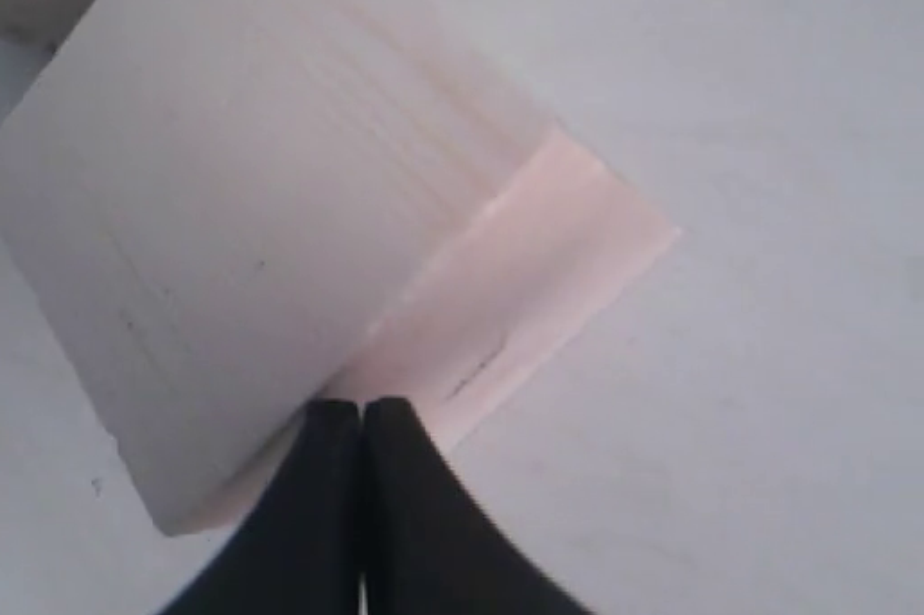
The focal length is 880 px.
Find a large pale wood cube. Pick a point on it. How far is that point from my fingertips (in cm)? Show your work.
Where the fingertips would meet: at (361, 466), depth: about 12.0 cm
Large pale wood cube: at (271, 192), depth: about 13.1 cm
Forward = object depth - fingertip depth = 13.1 - 12.0 = 1.1 cm
Right of the fingertips: about -1.3 cm
Down from the fingertips: about -3.8 cm
Straight-line distance = sqrt(forward^2 + right^2 + down^2) = sqrt(1.1^2 + (-1.3)^2 + (-3.8)^2) = 4.2 cm
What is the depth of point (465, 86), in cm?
11.9
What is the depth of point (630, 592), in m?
0.172
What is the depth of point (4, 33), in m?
0.247
